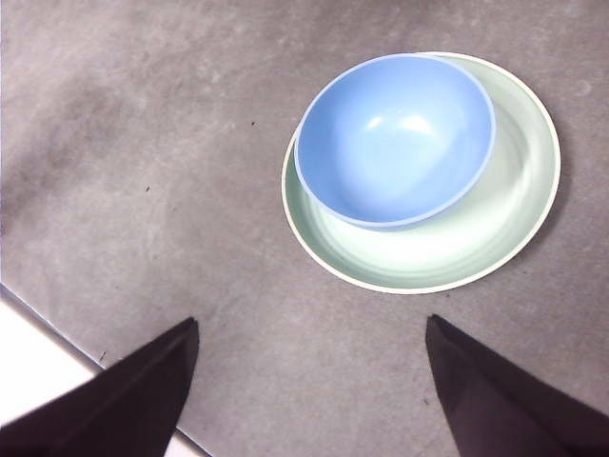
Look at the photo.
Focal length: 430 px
Q1. If you kept only the pixel columns with index below width / 2, would the part of the green plate seen at (439, 254) still be visible?
A1. No.

Q2. Say someone nudges the blue bowl seen at (396, 137) straight away from the middle of the picture. Would it slide right or left?
A2. Right.

